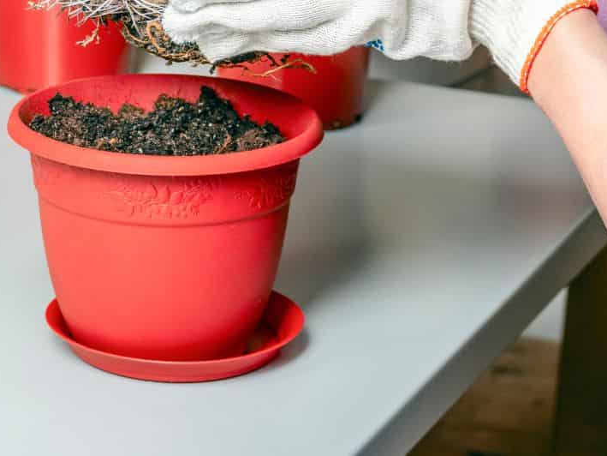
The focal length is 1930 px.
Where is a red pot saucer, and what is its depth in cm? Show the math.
Position in the image: (196, 370)
Edges: (80, 357), (299, 333)
Size in pixels = √((299 - 80)² + (357 - 333)²) = 220 px
True size ≈ 11.8 cm
Distance from the camera = focal length × true size / size in pixels = 1930 × 11.8 / 220 = 103.5 cm
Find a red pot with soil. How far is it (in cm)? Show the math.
Position in the image: (163, 209)
Edges: (159, 76), (169, 357)
Size in pixels = √((169 - 159)² + (357 - 76)²) = 281 px
True size ≈ 14.8 cm
Distance from the camera = focal length × true size / size in pixels = 1930 × 14.8 / 281 = 101.7 cm
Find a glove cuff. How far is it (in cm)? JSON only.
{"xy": [524, 3], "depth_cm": 99.6}
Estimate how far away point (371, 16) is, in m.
0.97
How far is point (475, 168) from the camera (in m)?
1.35
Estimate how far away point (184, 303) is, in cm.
101.3
